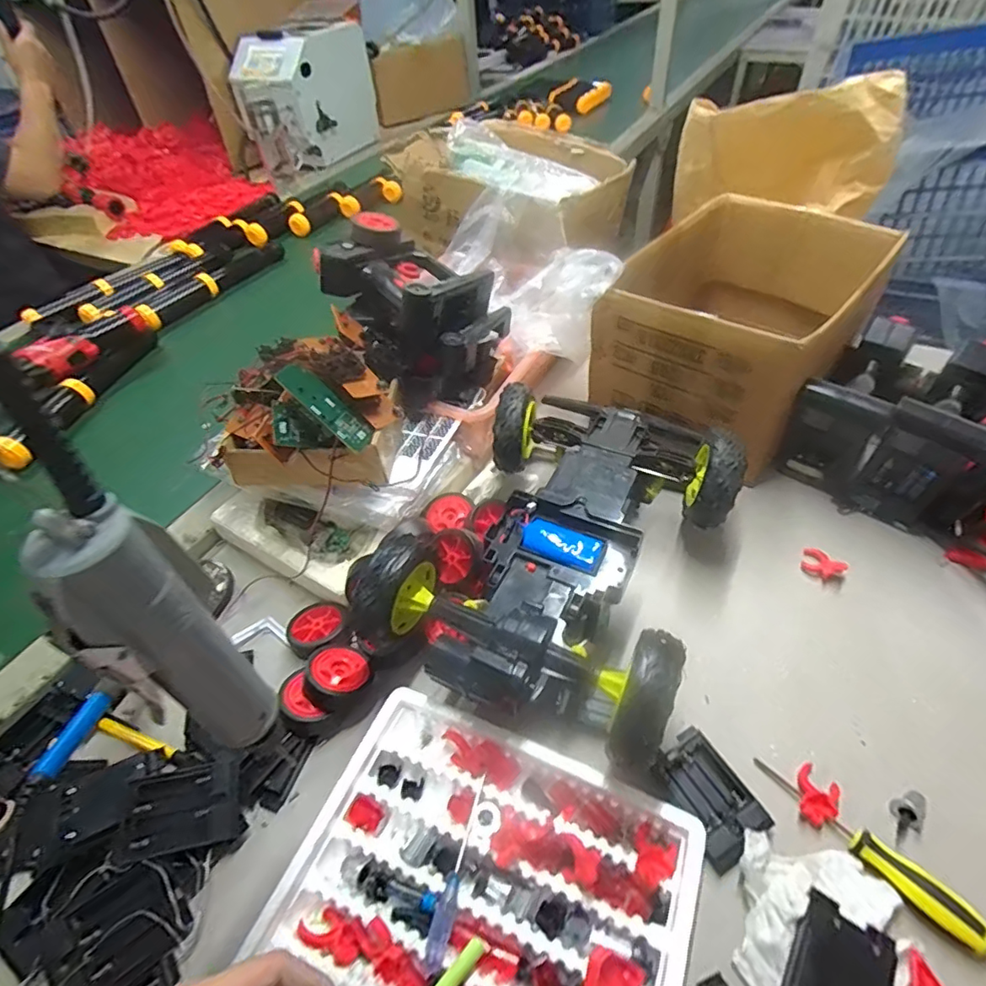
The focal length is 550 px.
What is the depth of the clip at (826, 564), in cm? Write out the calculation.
Edge pixels: (801, 557), (845, 576)
Physical size across the view: about 4.8 cm
Apparent size = sqrt((845 - 801)^2 + (576 - 557)^2) = 48 px
Depth = focal length * physical size / apparent size = 550 * 4.8 / 48 = 55.0 cm
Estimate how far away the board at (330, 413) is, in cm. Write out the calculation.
Edge pixels: (282, 368), (367, 446)
Physical size across the view: about 10.7 cm
Apparent size = sqrt((367 - 282)^2 + (446 - 368)^2) = 115 px
Depth = focal length * physical size / apparent size = 550 * 10.7 / 115 = 51.2 cm
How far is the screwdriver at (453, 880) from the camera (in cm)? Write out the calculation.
Edge pixels: (477, 784), (475, 965)
Physical size across the view: about 12.3 cm
Apparent size = sqrt((477 - 475)^2 + (965 - 784)^2) = 181 px
Depth = focal length * physical size / apparent size = 550 * 12.3 / 181 = 37.4 cm
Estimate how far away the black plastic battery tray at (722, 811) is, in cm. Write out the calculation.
Edge pixels: (661, 754), (742, 854)
Physical size across the view: about 9.7 cm
Apparent size = sqrt((742 - 661)^2 + (854 - 754)^2) = 129 px
Depth = focal length * physical size / apparent size = 550 * 9.7 / 129 = 41.4 cm
